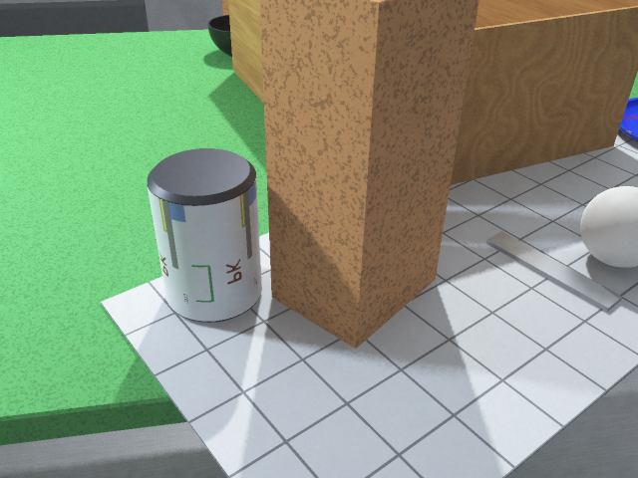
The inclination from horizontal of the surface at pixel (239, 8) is 90 deg.
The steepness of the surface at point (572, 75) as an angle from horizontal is 90 deg.
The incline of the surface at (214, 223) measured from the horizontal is 90 deg.
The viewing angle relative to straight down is 54 deg.
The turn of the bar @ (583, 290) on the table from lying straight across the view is 50 deg.
